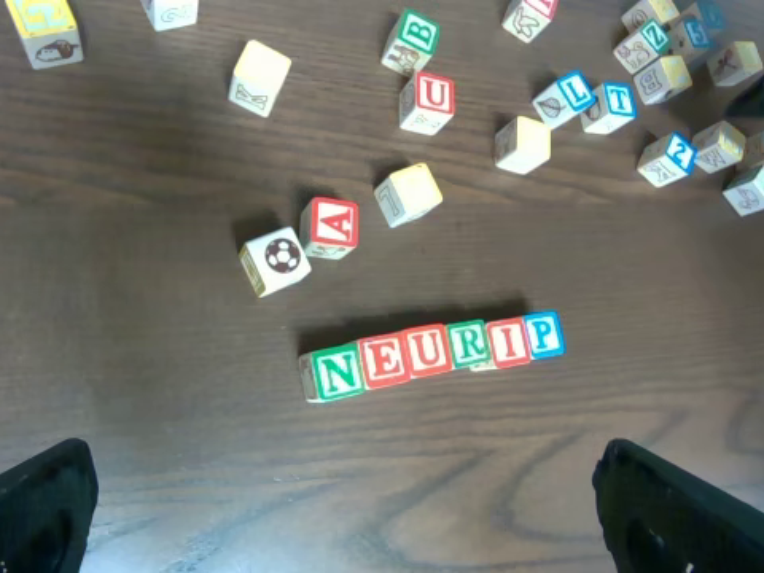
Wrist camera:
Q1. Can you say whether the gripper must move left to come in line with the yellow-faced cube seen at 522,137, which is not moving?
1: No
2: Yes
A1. 1

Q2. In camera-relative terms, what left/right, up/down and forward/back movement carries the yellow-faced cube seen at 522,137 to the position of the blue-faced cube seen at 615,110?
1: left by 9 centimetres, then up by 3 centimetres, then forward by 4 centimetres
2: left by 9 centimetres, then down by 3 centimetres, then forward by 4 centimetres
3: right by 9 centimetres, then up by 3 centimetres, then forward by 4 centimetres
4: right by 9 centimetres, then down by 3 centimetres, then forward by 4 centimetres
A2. 3

